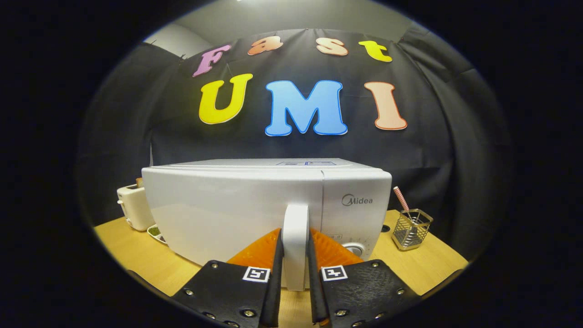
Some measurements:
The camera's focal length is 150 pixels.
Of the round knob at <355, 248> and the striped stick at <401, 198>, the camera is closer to the round knob.
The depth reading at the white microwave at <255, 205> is 14.4 centimetres.
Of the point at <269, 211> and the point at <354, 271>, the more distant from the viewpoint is the point at <269, 211>.
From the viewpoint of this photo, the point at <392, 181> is 52.0 centimetres away.
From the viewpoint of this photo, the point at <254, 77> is 58.6 centimetres away.
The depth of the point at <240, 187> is 14.5 centimetres.
